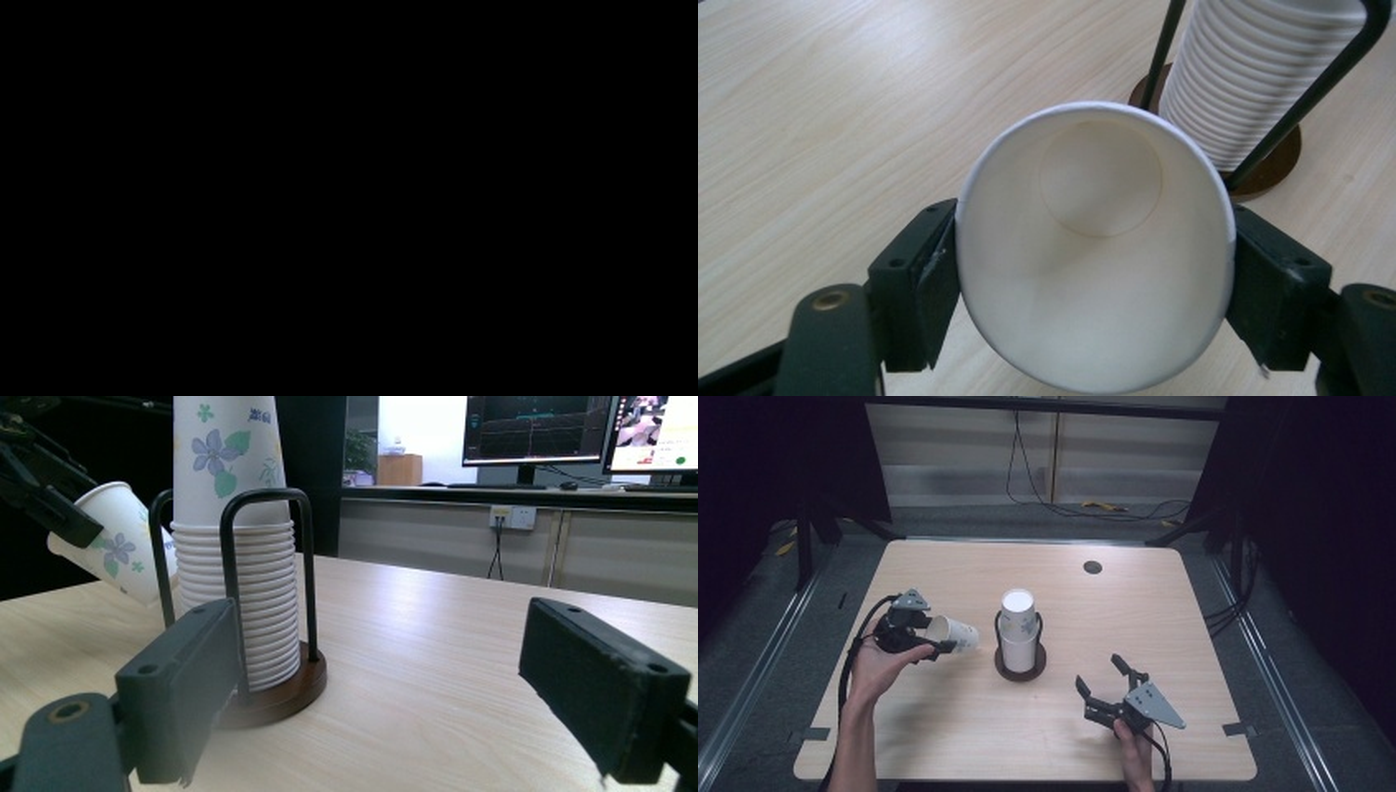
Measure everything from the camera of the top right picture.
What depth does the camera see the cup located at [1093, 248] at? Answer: 12.8cm
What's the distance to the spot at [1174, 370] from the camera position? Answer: 8.0cm
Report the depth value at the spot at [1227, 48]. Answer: 14.6cm
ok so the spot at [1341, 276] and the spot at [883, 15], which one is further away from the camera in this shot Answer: The spot at [883, 15]
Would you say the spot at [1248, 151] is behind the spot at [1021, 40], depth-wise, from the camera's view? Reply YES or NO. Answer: NO
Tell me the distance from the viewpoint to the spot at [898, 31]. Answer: 27.2cm
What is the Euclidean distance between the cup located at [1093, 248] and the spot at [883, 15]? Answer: 26.5cm
